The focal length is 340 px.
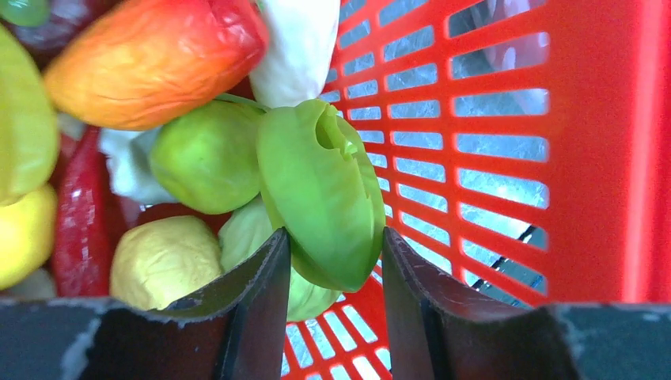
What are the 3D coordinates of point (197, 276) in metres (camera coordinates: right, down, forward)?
(-0.088, 0.053, 0.210)

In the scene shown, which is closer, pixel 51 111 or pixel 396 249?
pixel 396 249

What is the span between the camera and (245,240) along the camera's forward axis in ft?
0.697

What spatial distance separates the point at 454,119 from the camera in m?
0.141

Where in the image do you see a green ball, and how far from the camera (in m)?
(206,154), 0.189 m

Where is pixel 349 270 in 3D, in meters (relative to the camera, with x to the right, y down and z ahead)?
(0.003, 0.031, 0.134)

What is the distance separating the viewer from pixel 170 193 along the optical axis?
0.211 meters

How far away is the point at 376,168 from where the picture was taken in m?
0.210

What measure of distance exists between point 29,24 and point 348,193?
16.4 cm

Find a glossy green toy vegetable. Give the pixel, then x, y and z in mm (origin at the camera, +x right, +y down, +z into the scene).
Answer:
(320,191), at (-8, 0, 133)

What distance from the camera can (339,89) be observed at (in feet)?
0.755

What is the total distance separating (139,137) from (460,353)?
0.226m

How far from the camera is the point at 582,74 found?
0.091 metres

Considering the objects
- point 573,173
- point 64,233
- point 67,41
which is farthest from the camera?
point 64,233

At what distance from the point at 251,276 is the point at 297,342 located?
15.4cm

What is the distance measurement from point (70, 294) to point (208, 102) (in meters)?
0.149

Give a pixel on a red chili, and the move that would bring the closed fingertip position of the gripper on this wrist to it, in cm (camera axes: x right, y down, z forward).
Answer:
(80, 214), offset (-16.1, -0.4, 6.2)

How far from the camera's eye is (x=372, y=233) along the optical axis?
0.135m

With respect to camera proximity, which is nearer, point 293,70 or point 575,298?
point 575,298

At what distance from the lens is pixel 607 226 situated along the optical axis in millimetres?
95
